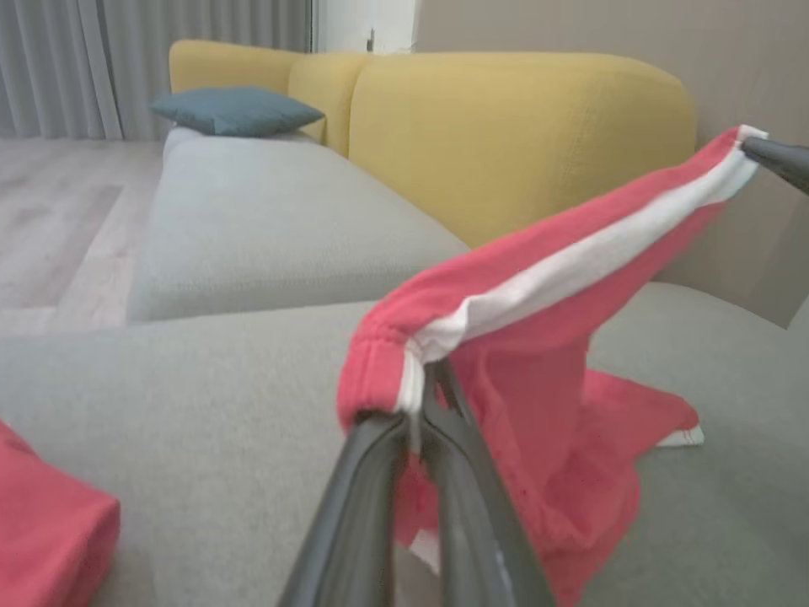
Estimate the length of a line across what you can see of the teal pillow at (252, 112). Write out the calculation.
Actual span ~ 61.7 cm
Edge pixels: (154, 112), (320, 112)
Span in the image = 320 - 154 = 166 px
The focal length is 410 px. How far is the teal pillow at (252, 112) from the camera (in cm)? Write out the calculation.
Distance from the camera = focal length * actual span / span in the image = 410 * 61.7 / 166 = 152.4 cm
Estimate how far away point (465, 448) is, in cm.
7.3
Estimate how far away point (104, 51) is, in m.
2.685
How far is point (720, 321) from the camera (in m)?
0.529
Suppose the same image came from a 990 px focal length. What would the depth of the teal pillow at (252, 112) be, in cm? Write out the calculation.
Distance from the camera = focal length * actual span / span in the image = 990 * 61.7 / 166 = 368.0 cm
